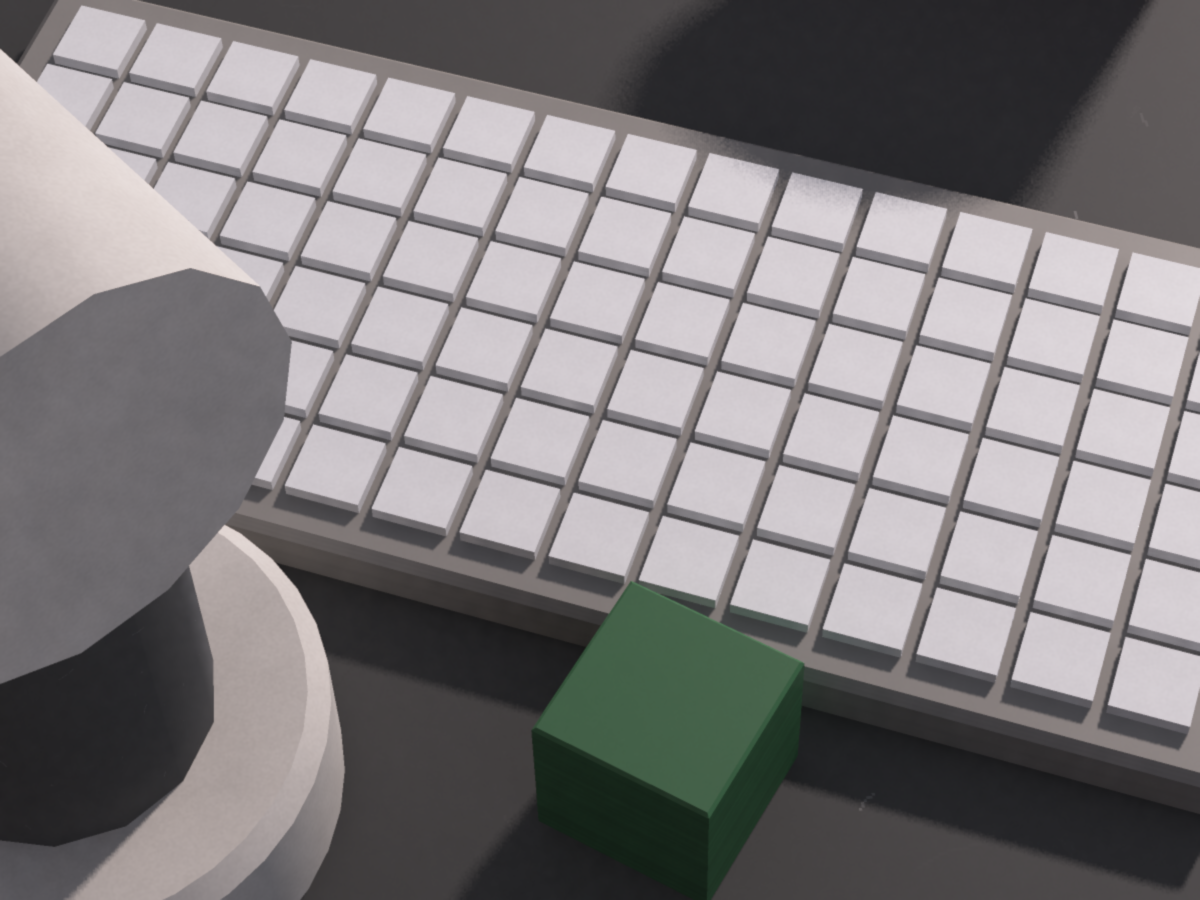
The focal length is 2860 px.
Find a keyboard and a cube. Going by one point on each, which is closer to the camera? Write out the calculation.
Keyboard: at (696, 386), depth ≈ 59.8 cm
Cube: at (667, 741), depth ≈ 52.6 cm
Depths: 52.6 < 59.8
Answer: cube
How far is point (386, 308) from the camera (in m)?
0.61
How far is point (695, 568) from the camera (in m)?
0.57
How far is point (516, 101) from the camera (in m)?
0.65
